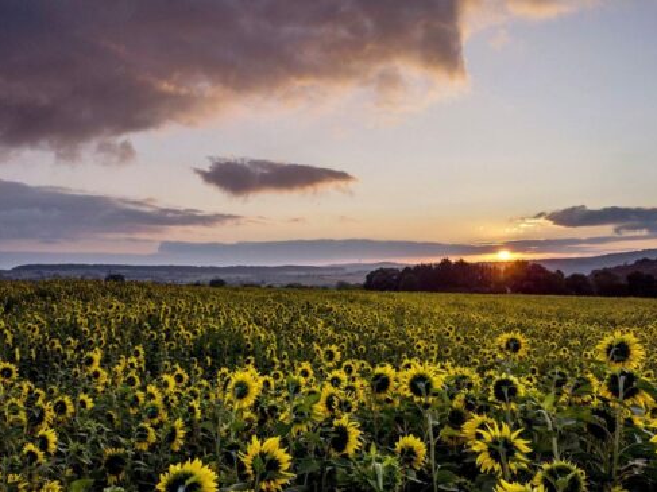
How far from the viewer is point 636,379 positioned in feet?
9.62

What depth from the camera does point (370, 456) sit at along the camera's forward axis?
2451mm

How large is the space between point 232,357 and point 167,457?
27.2 feet

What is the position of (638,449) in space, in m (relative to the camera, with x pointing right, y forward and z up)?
(1.60, 2.80, -1.05)

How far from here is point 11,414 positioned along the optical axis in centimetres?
500

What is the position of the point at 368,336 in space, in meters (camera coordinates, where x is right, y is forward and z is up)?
(1.08, 14.40, -2.44)

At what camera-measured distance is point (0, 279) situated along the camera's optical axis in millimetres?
26327

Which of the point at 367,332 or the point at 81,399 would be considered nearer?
the point at 81,399

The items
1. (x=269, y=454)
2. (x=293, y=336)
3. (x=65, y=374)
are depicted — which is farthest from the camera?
(x=293, y=336)

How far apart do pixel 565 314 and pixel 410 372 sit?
1111 inches

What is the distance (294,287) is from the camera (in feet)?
146

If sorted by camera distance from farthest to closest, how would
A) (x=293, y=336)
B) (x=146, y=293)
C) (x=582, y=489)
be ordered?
(x=146, y=293) > (x=293, y=336) > (x=582, y=489)

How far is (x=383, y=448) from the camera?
11.4 ft

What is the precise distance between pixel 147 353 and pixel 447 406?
9.26 meters

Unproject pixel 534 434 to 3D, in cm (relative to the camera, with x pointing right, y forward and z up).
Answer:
(121, 315, -111)

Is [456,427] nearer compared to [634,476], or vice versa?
[634,476]

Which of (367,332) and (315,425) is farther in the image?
(367,332)

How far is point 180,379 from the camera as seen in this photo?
6.84 m

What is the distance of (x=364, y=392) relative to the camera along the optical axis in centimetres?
466

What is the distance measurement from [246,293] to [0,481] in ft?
92.7

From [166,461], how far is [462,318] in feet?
62.3

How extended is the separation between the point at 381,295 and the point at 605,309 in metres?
14.3

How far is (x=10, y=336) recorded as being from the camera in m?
10.2
